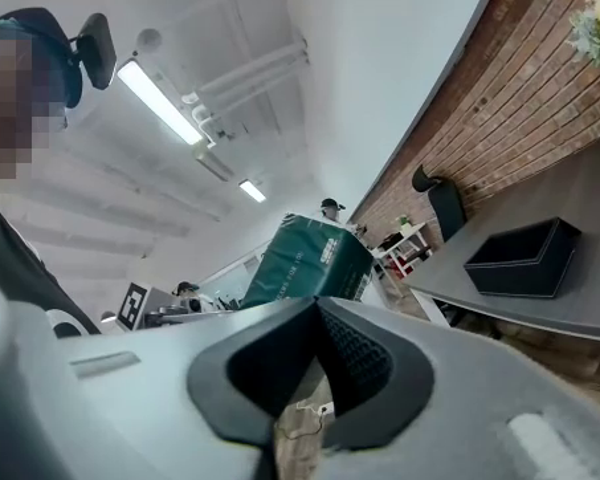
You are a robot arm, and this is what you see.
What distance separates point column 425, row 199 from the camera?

5.0 ft.

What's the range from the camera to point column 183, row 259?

15.8 ft.

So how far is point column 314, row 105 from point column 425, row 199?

5.7 ft.

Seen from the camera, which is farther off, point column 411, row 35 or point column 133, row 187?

Point column 133, row 187.

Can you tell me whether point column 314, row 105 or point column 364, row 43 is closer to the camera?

Point column 364, row 43.

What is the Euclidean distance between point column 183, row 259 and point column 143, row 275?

3.3 ft.

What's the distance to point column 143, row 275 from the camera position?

13.8 ft.

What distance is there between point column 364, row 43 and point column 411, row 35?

1.3 ft.

